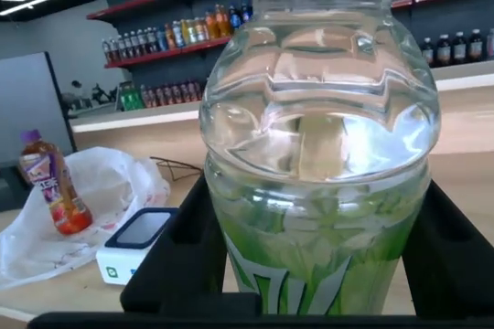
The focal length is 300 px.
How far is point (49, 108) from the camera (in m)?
0.83
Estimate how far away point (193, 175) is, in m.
0.80
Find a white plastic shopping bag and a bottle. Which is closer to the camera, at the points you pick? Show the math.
White plastic shopping bag: at (120, 183), depth ≈ 72.5 cm
Bottle: at (43, 164), depth ≈ 56.7 cm
Depths: 56.7 < 72.5
Closer: bottle
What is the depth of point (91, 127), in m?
0.83
